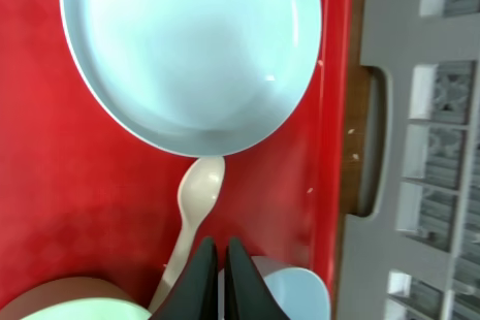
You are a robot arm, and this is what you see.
* **L/R offset from the jaws to the white spoon:** 17 mm left
* **the light-blue bowl seen at x=193, y=27 sideways distance from gripper:** 21 mm left
* **the white spoon offset from the jaw tips along pointing direction:** 129 mm
* **wrist frame vert delta from the gripper's centerline to the light-blue bowl seen at x=193, y=27:** 38 mm up
* **forward end effector travel left to the light-blue bowl seen at x=193, y=27:** 167 mm
